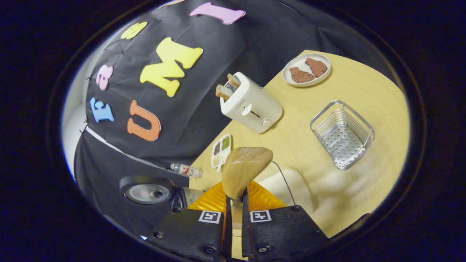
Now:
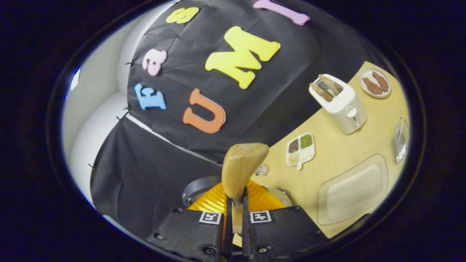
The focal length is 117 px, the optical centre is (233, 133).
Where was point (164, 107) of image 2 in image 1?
[112, 119]
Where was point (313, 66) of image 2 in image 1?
[234, 65]
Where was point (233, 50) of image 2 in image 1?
[161, 61]
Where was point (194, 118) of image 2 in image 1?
[136, 128]
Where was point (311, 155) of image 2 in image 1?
[227, 157]
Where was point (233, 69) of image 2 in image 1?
[161, 80]
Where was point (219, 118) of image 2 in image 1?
[155, 126]
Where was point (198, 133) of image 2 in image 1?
[142, 141]
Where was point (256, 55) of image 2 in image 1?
[180, 64]
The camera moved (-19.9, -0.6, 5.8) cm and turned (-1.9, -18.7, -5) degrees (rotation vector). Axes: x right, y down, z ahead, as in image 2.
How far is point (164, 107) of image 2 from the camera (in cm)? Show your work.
In image 1: (112, 119)
Lens distortion: too large to triangulate
Depth by eye ≈ 74.3 cm
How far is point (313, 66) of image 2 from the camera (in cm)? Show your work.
In image 1: (234, 65)
Lens distortion: too large to triangulate
Depth by eye ≈ 38.4 cm
